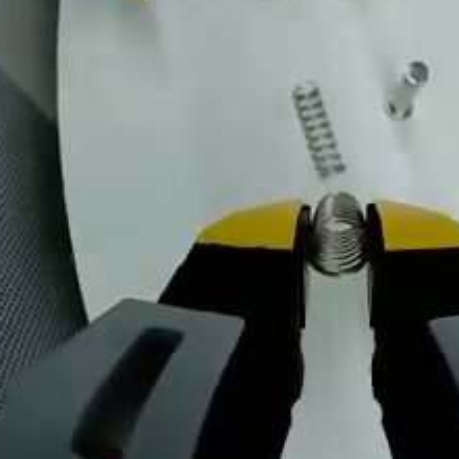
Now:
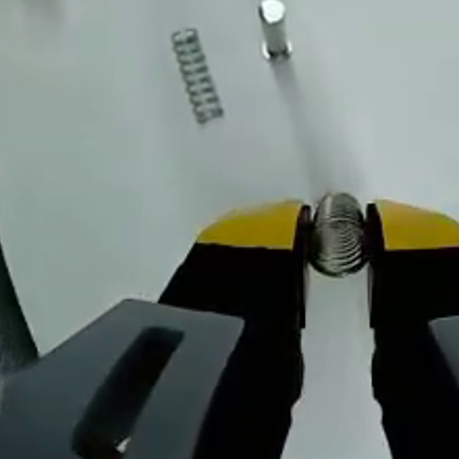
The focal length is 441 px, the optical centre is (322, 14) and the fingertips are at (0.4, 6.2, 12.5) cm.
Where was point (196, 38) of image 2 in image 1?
[317, 94]
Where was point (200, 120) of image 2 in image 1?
[322, 175]
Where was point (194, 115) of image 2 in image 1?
[316, 170]
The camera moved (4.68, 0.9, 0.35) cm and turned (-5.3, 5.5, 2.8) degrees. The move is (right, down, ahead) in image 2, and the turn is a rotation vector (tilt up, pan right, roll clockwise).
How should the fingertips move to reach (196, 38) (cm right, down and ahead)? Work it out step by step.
Same point in image 1: (317, 94)
Lens distortion: small
Corrected for the turn = (317, 94) rotated by (5.3, -5.5, -2.8) degrees = (278, 54)
Shift in x = 278 − 196 = 82 px
Pixels from centre = 278 − 322 = -44 px
Depth = (focal length × move right − pixels from centre × move ahead) ÷ shift = (441 × 4.68 − (-44) × 0.35) ÷ 82 = (2063.88 − (-15.4)) ÷ 82 = 2079.28 ÷ 82 = 25.4 cm
Right of the camera ≈ -7.5 cm
Down from the camera ≈ 1.4 cm
From the fingertips = (right, down, depth) − fingertips = (-7.5, 1.4, 25.4) − (0.4, 6.2, 12.5) = (-7.9, -4.8, 12.9) cm
Between the fingers? no
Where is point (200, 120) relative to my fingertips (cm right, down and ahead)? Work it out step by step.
Same point in image 1: (322, 175)
Lens distortion: small
Corrected for the turn = (322, 175) rotated by (5.3, -5.5, -2.8) degrees = (287, 131)
Shift in x = 287 − 200 = 87 px
Pixels from centre = 287 − 322 = -35 px
Depth = (focal length × move right − pixels from centre × move ahead) ÷ shift = (441 × 4.68 − (-35) × 0.35) ÷ 87 = (2063.88 − (-12.25)) ÷ 87 = 2076.13 ÷ 87 = 23.9 cm
Right of the camera ≈ -6.9 cm
Down from the camera ≈ 6.0 cm
From the fingertips = (right, down, depth) − fingertips = (-6.9, 6.0, 23.9) − (0.4, 6.2, 12.5) = (-7.3, -0.2, 11.4) cm
Between the fingers? no
